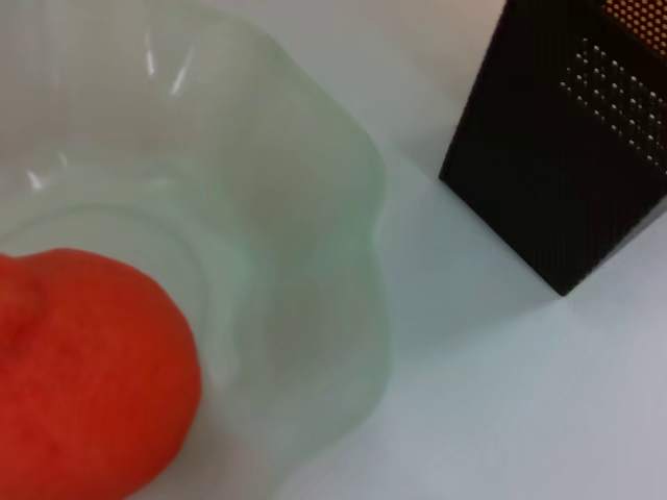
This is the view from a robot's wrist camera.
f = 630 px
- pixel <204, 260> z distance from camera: 247 mm
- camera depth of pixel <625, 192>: 190 mm
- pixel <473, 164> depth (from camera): 241 mm
